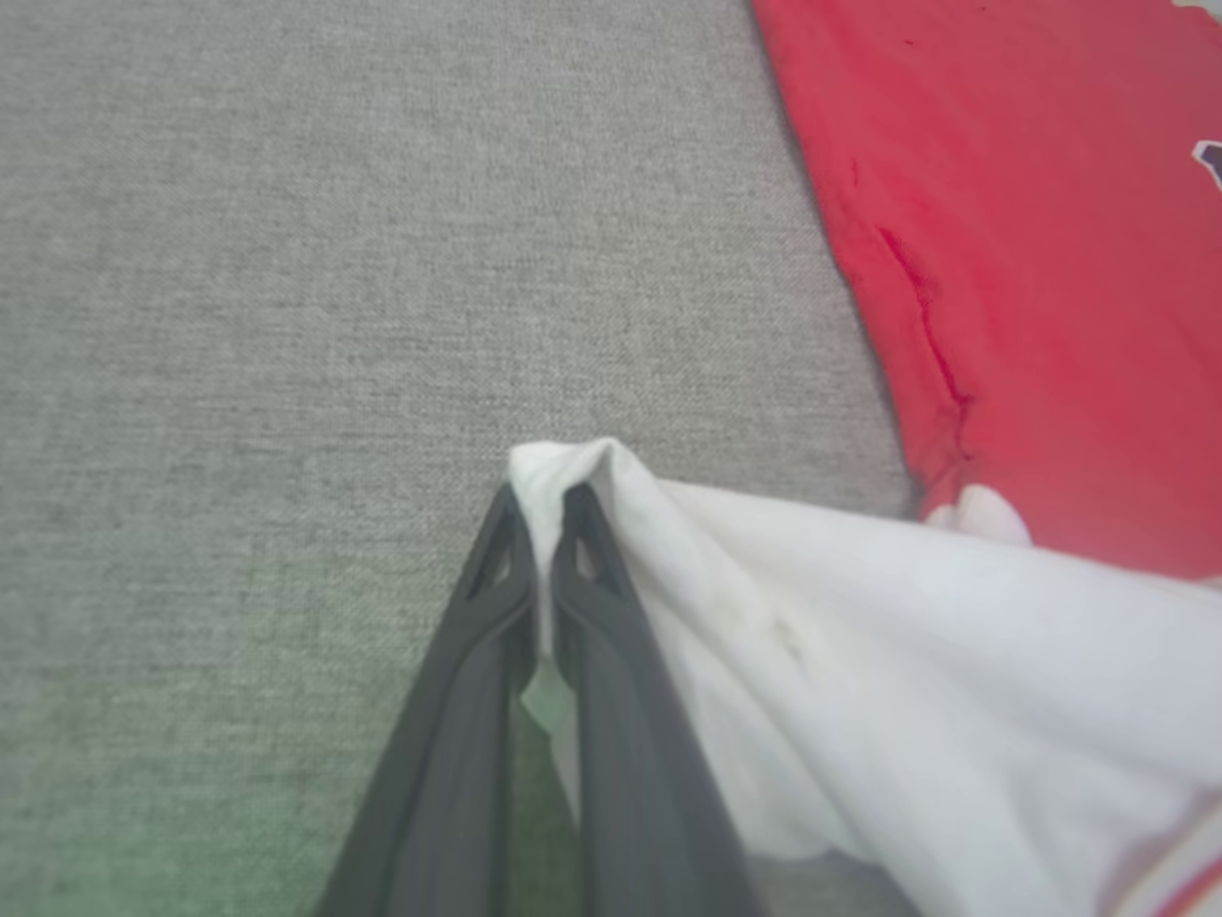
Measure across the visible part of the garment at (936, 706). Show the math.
Real span ≈ 5.3 cm
Opposite edges: (897, 881), (974, 537)
Apparent span = sqrt((974 - 897)^2 + (881 - 537)^2) = 353 px
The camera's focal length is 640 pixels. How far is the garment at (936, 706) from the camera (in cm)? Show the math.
Depth = focal length * real span / apparent span = 640 * 5.3 / 353 = 9.6 cm
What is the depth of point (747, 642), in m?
0.09
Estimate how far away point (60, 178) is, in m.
0.12
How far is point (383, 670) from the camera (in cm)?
9.2
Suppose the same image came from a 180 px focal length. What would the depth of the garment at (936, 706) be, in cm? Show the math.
Depth = focal length * real span / apparent span = 180 * 5.3 / 353 = 2.7 cm
